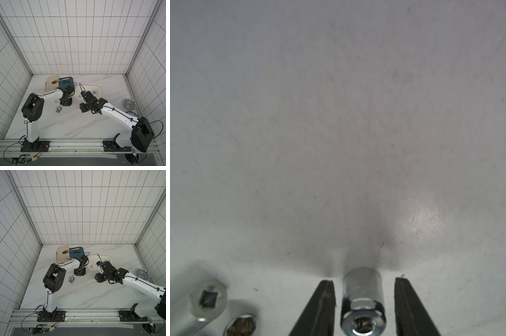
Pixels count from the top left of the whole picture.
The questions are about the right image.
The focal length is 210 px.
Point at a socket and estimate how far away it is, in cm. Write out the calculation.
Location: (362, 305)
Endpoints: (342, 304), (383, 304)
Span in the image = 383 - 342 = 41 px
True span ≈ 1.8 cm
Depth = focal length * true span / span in the image = 210 * 1.8 / 41 = 9.2 cm
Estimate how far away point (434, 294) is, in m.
0.110
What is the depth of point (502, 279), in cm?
10.7
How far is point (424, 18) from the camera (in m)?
0.065
